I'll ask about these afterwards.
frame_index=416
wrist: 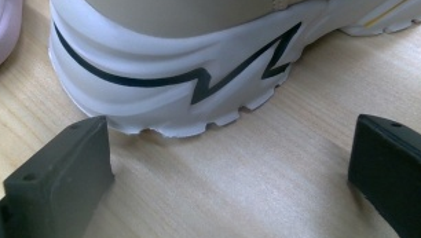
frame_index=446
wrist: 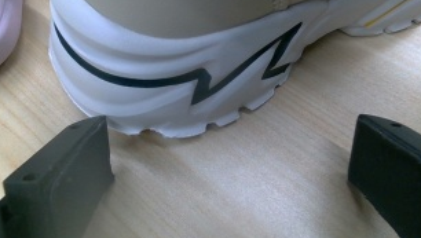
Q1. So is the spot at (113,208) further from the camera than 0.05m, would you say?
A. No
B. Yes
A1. B. Yes

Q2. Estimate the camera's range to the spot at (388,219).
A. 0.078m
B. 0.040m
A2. A. 0.078m

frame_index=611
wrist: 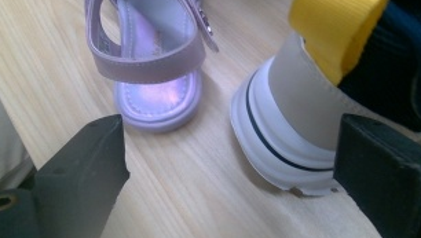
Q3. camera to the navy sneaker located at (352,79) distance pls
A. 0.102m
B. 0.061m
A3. A. 0.102m

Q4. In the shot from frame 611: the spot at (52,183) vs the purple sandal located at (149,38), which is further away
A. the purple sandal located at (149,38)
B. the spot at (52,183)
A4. A. the purple sandal located at (149,38)

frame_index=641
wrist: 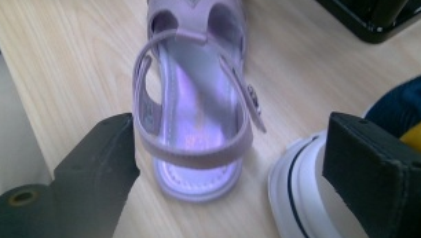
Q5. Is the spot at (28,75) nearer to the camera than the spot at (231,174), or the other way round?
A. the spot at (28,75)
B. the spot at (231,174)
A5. B. the spot at (231,174)

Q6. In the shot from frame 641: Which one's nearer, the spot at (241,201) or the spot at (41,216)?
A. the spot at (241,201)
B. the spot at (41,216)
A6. B. the spot at (41,216)

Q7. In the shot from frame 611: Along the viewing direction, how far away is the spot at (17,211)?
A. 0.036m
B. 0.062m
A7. B. 0.062m

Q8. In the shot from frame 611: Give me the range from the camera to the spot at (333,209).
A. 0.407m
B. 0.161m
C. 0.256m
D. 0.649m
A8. B. 0.161m

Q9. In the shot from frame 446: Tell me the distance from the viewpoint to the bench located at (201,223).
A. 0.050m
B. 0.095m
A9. B. 0.095m

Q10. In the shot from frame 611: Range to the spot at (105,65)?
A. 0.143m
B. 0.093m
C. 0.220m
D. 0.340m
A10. A. 0.143m

